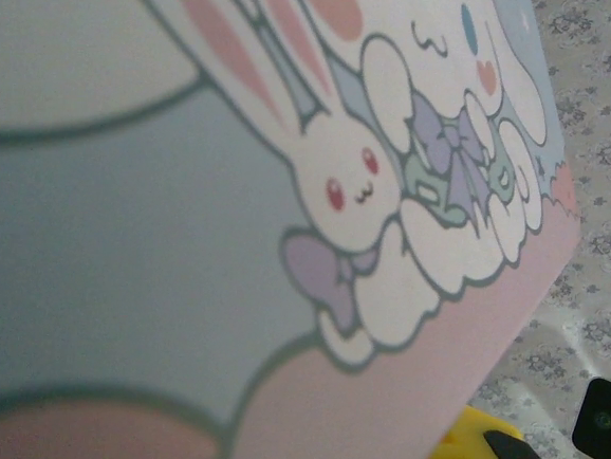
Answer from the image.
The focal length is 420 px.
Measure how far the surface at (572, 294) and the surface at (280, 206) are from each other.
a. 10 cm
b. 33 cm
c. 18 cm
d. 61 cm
d

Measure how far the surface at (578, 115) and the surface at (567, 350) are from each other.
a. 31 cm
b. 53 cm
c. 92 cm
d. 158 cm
a

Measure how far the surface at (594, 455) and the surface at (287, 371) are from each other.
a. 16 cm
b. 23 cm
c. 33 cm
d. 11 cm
b

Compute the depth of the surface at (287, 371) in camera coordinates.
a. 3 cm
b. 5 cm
b

